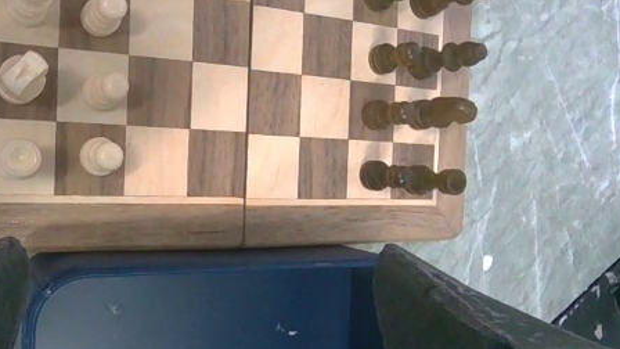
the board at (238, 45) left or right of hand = right
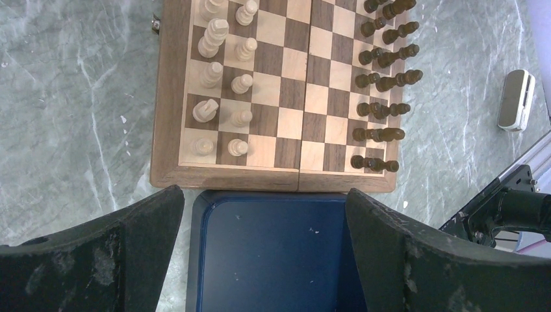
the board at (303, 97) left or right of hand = right
